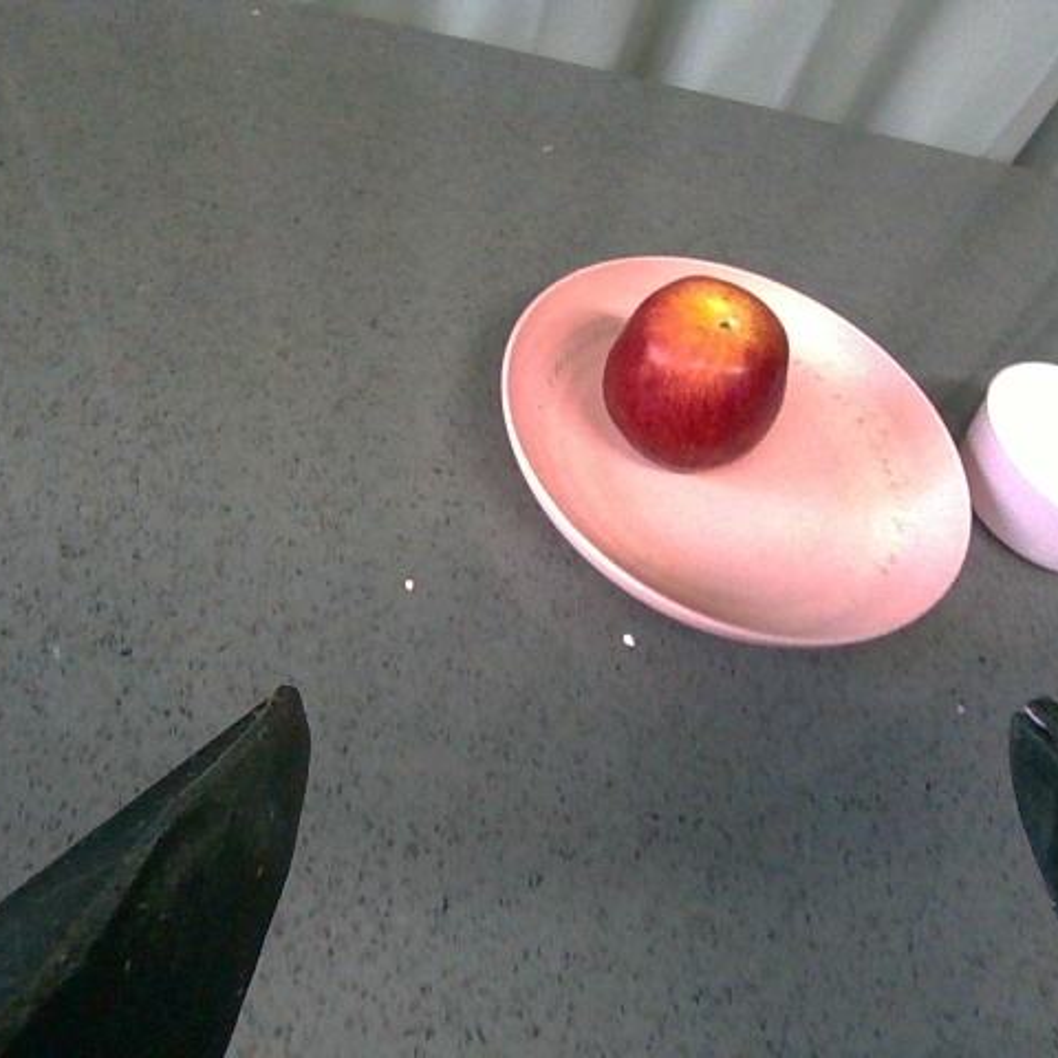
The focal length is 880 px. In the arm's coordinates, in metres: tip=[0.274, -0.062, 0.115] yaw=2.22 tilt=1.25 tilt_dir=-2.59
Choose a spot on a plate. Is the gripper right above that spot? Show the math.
Plate: pixel (821, 541)
Spot straight below the gripper: (403, 1053)
Error right in the image ≈ 0.155 m
Error up in the image ≈ 0.205 m
Image right, in the arm's axes = (cos(yaw), sin(yaw)) = (cos(2.22), sin(2.22)) = (-0.605, 0.797)
Image up, in the arm's axes = (-sin(yaw), cos(yaw)) = (-0.797, -0.605)
Move = error right × image right + error up × image up = 0.155 × (-0.605, 0.797) + 0.205 × (-0.797, -0.605) = (-0.257, 0.000) m
Goal = tip + move = (0.274, -0.062) + (-0.257, 0.000) = (0.017, -0.062) m
Distance to move = √((-0.257)² + 0.000²) = 0.257 m
Lined up (within 0.02 m)? 0.257 ≥ 0.02, so no
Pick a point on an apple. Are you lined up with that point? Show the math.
Apple: pixel (697, 362)
Spot straight below the gripper: (403, 1053)
Error right in the image ≈ 0.073 m
Error up in the image ≈ 0.227 m
Image right, in the arm's axes = (cos(yaw), sin(yaw)) = (cos(2.22), sin(2.22)) = (-0.605, 0.797)
Image up, in the arm's axes = (-sin(yaw), cos(yaw)) = (-0.797, -0.605)
Move = error right × image right + error up × image up = 0.073 × (-0.605, 0.797) + 0.227 × (-0.797, -0.605) = (-0.225, -0.079) m
Goal = tip + move = (0.274, -0.062) + (-0.225, -0.079) = (0.049, -0.141) m
Distance to move = √((-0.225)² + (-0.079)²) = 0.238 m
Lined up (within 0.02 m)? 0.238 ≥ 0.02, so no
